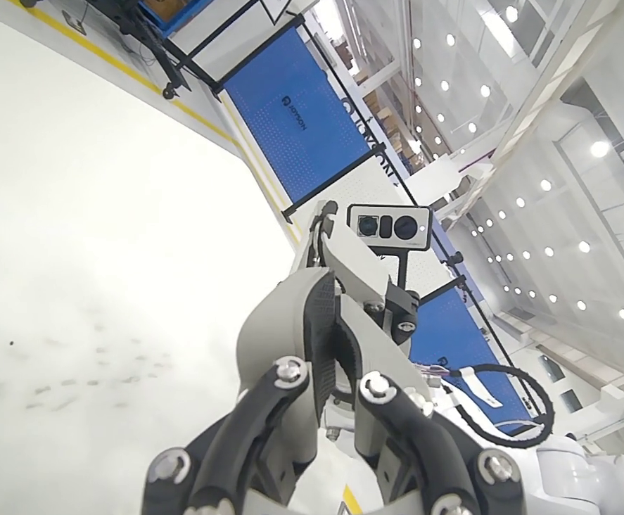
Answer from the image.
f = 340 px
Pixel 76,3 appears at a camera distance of 216.3 cm.
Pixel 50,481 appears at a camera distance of 16.1 cm.
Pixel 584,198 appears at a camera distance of 429.2 cm.
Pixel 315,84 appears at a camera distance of 346.3 cm.
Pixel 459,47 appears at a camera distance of 483.4 cm.
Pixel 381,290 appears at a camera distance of 16.0 cm.
